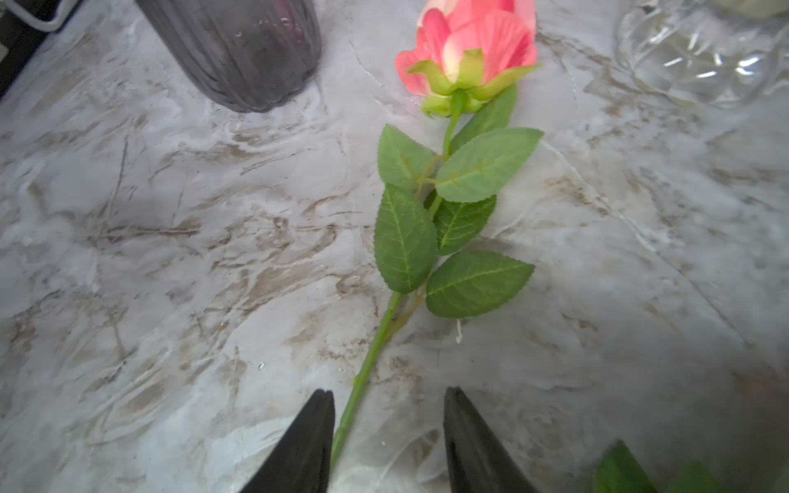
To grasp the thick green stem @ (360, 382), the jaws have to slide left.
The thick green stem @ (360, 382) has a depth from the camera of 141 mm.
